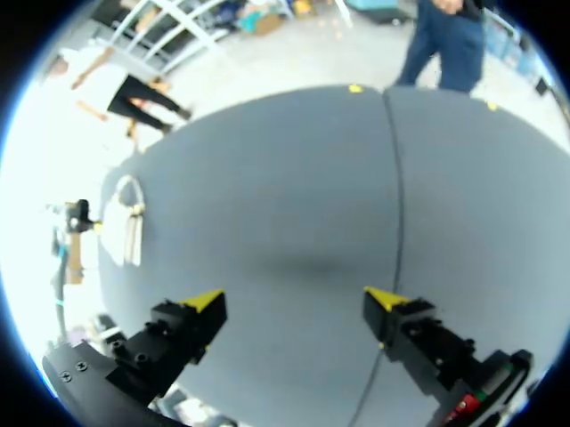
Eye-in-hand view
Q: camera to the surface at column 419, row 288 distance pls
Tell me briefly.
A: Roughly 7.0 inches.
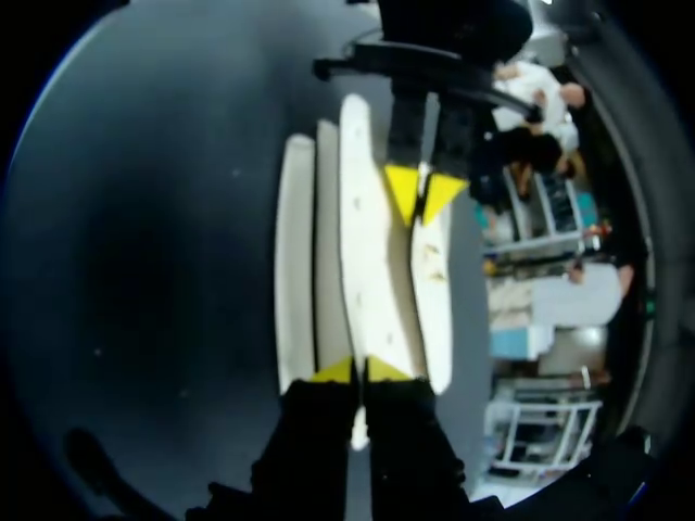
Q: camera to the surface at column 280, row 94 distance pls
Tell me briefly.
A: Roughly 5.7 inches.
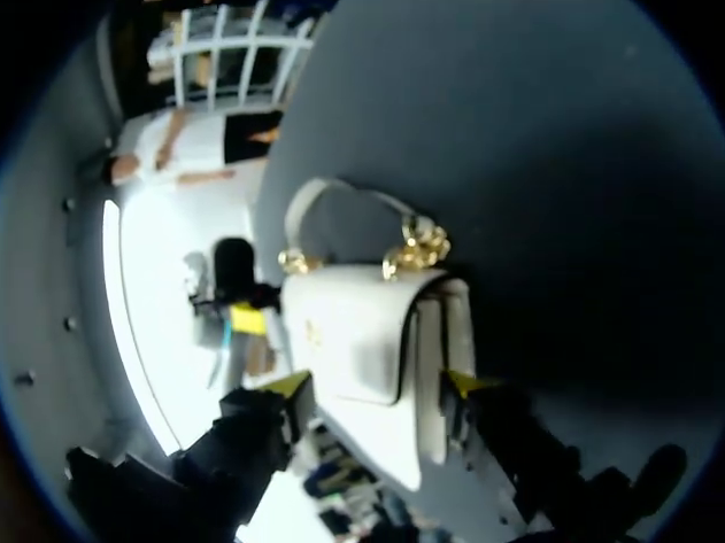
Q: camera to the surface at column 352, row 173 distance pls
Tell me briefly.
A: Roughly 7.6 inches.
